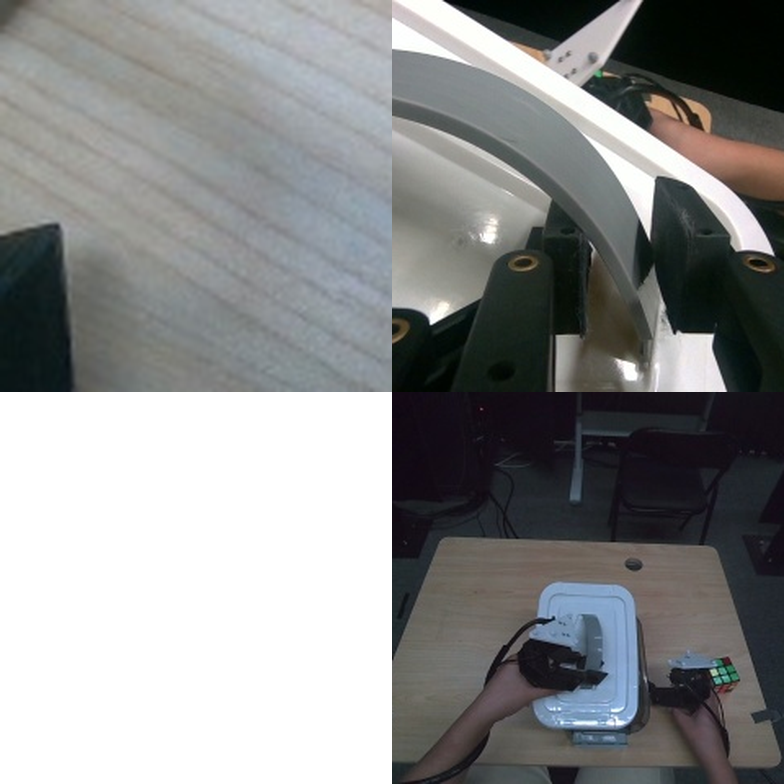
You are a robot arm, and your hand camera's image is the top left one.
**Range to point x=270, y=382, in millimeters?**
101 millimeters

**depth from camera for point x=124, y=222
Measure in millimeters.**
115 millimeters

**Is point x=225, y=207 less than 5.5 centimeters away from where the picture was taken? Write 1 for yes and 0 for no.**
0

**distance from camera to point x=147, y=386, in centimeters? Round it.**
10 centimeters

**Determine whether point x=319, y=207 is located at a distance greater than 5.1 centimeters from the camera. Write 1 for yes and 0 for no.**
1

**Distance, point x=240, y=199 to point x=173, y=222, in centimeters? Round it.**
1 centimeter

